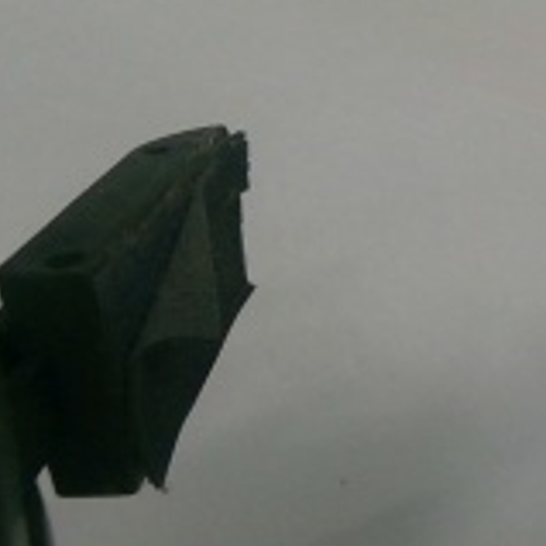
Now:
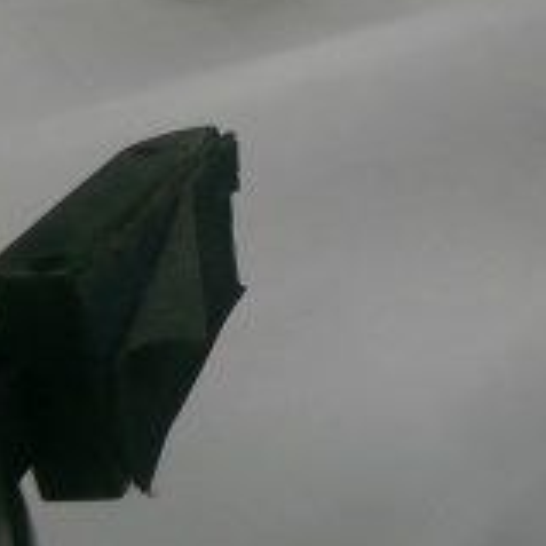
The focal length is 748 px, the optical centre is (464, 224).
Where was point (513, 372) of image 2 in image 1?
out of view
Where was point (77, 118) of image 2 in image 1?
out of view
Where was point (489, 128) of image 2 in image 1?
out of view
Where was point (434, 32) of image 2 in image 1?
out of view
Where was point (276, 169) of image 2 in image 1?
out of view
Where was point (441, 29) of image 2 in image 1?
out of view
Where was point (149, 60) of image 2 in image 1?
out of view
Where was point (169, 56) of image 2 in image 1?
out of view
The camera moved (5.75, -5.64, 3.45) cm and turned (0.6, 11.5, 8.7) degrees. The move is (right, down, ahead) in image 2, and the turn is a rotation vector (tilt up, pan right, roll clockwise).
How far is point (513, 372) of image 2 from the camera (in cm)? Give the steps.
Match in image 1: out of view, so can't triangulate
Depth by eye: about 19.3 cm
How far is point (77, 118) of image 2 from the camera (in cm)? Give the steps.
Match in image 1: out of view, so can't triangulate
Depth by eye: about 22.3 cm
